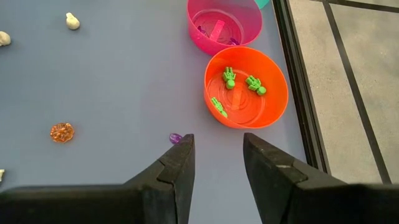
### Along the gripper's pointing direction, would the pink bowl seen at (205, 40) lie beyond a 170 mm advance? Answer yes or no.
yes

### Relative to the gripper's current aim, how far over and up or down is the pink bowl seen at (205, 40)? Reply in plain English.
0 mm to the left and 48 mm up to line up with the pink bowl seen at (205, 40).

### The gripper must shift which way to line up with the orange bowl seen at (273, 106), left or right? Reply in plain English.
Right, judging by the image.

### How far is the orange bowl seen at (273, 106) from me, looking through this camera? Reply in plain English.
I'd estimate 288 mm.

